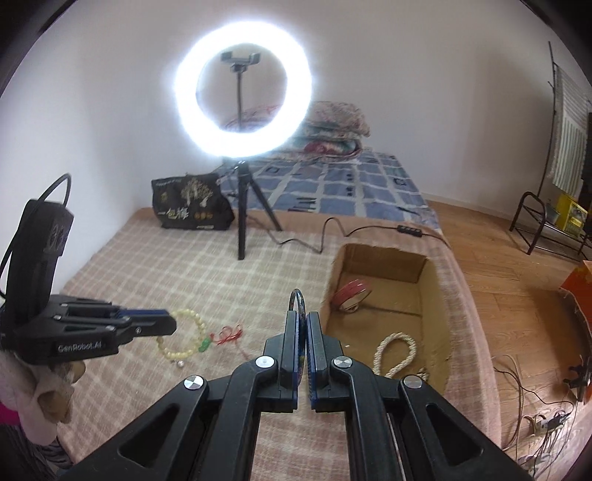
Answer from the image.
**What's the distance to pixel (396, 161) from the camera position? Answer in inches.**
47.9 inches.

**Between pixel (352, 149) and pixel (396, 161), what's the distance? Answer in inches.**
14.9 inches.

**Distance between pixel (177, 428) and pixel (171, 361) please
Answer in inches.**
12.0 inches.

**What depth would a depth sensor at the camera report for pixel (104, 208)? Answer in inches.**
20.2 inches.

**What is the distance between the camera and pixel (171, 361)? Answer in inches.**
11.0 inches.

**Please determine how far apart pixel (357, 389) and pixel (225, 182) are. Answer in inches.**
39.0 inches.

**Along the optical axis, what's the offset from pixel (177, 428) to pixel (357, 389)? Answer in inches.**
0.8 inches.

**Distance of pixel (352, 149) from the lens? Answer in inches.**
40.8 inches.

